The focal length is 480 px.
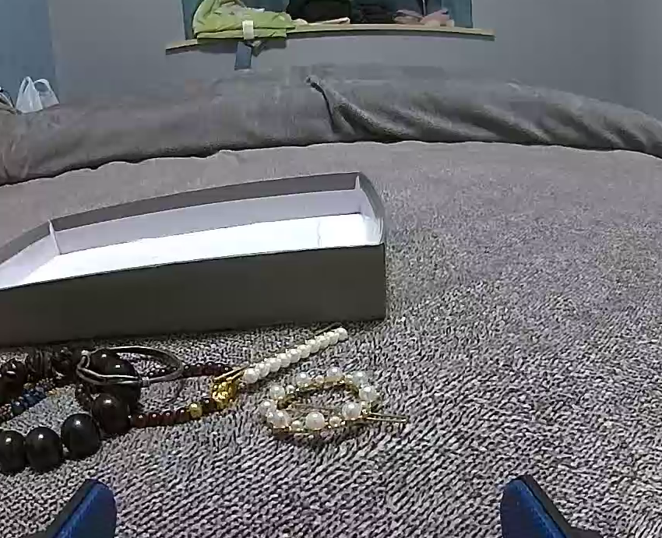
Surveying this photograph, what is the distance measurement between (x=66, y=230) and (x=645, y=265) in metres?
0.475

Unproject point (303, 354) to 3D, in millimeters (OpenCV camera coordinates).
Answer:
(-12, 36, 202)

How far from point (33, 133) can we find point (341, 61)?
1663mm

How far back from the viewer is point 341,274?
0.217 meters

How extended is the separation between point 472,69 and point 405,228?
88.10 inches

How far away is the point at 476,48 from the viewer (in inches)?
86.64

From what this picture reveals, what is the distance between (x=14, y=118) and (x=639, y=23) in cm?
259.3

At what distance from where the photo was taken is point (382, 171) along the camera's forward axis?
0.569 meters

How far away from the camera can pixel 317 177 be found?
0.391 m

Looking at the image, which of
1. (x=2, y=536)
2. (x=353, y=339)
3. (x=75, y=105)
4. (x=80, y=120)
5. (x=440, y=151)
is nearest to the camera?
(x=2, y=536)

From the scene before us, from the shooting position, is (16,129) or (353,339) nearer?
(353,339)

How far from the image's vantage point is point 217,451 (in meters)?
0.143

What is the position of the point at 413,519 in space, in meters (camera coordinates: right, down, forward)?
(0.025, 0.070, 0.122)

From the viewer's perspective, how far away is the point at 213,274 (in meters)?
0.216

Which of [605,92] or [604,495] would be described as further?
[605,92]

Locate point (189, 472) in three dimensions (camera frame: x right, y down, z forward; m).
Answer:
(-0.044, 0.062, 0.134)

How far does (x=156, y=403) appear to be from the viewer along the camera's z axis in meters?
0.178

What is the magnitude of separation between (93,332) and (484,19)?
8.205 feet

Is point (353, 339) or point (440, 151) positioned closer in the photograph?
point (353, 339)

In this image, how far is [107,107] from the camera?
3.643 feet

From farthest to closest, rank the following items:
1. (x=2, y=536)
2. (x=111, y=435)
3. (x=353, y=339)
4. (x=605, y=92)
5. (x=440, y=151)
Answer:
(x=605, y=92) > (x=440, y=151) > (x=353, y=339) > (x=111, y=435) > (x=2, y=536)

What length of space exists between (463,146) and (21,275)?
643 millimetres

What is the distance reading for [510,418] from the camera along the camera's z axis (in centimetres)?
15.0
